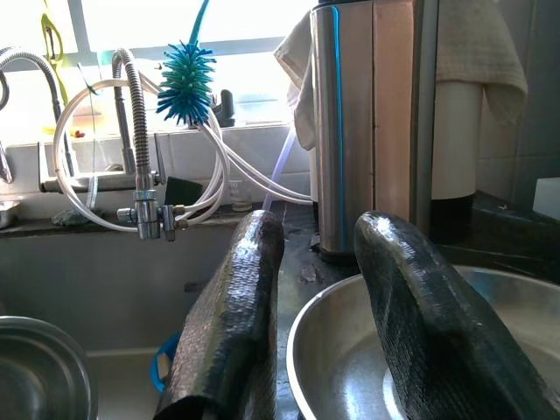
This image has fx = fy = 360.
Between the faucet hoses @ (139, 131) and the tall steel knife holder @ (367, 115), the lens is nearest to the tall steel knife holder.
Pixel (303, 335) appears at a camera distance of 20.2 cm.
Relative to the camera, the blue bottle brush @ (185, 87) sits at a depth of 37.4 cm.
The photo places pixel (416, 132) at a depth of 30.7 cm.
